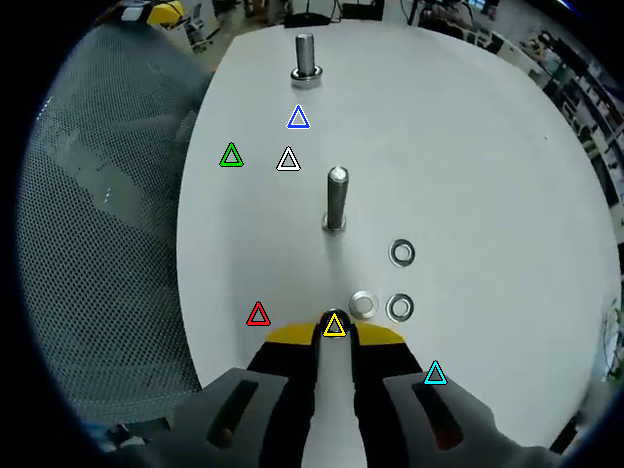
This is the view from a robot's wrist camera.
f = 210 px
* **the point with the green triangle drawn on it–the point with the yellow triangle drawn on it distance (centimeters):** 16.9
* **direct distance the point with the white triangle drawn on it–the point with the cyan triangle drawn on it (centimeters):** 17.5
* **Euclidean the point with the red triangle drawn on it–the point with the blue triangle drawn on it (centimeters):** 18.1
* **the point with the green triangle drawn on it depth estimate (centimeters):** 16.9
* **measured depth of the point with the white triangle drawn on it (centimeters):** 16.5
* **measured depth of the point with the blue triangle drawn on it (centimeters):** 18.1
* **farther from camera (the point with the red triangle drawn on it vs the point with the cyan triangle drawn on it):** point with the red triangle drawn on it
